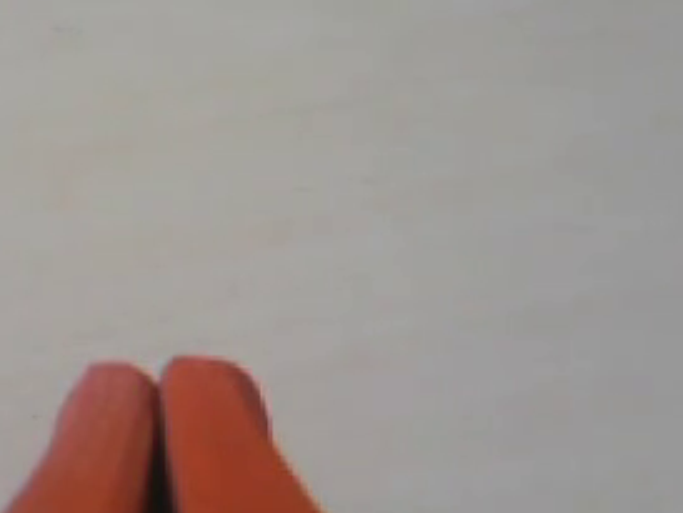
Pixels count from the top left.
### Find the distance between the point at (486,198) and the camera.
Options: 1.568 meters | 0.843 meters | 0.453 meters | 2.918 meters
0.453 meters

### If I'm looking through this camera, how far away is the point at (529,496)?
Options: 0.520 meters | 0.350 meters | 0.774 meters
0.350 meters

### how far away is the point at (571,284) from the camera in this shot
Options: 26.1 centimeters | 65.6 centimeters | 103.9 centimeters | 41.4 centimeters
41.4 centimeters

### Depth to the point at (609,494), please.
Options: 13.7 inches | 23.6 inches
13.7 inches

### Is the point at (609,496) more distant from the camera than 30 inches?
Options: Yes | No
No

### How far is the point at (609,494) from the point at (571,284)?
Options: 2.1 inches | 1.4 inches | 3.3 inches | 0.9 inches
3.3 inches

